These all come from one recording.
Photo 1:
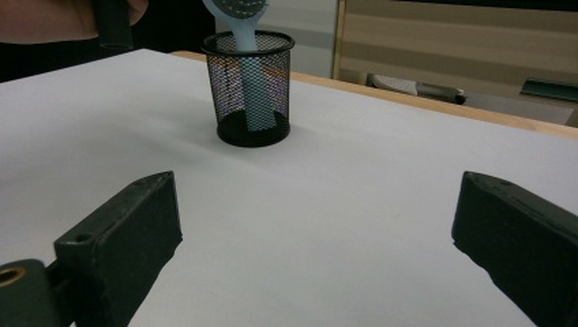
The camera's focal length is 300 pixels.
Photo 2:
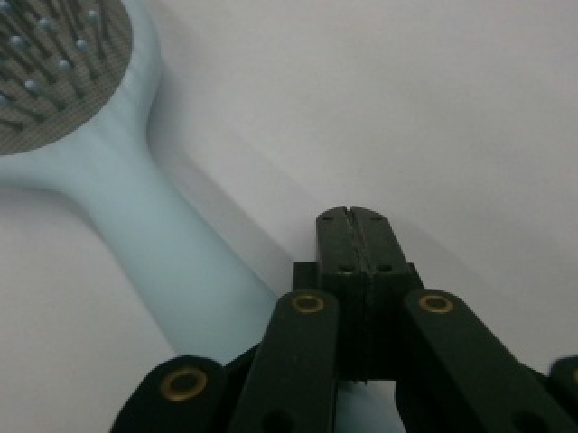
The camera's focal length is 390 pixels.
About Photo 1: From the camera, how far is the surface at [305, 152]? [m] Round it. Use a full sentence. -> The surface at [305, 152] is at a depth of 0.30 meters.
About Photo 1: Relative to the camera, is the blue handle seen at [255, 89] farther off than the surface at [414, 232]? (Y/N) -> Y.
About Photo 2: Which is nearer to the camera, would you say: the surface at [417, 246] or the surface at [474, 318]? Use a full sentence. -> The nearer to the camera, of the surface at [417, 246] and the surface at [474, 318], is the surface at [474, 318].
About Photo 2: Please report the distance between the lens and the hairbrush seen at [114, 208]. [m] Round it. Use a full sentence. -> The z-distance from the camera to the hairbrush seen at [114, 208] is 0.13 meters.
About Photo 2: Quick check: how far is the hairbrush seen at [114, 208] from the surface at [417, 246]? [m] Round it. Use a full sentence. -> The Euclidean distance from the hairbrush seen at [114, 208] to the surface at [417, 246] measures 0.11 meters.
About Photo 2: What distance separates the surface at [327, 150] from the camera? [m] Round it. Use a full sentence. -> The distance between the lens and the surface at [327, 150] is 0.15 meters.
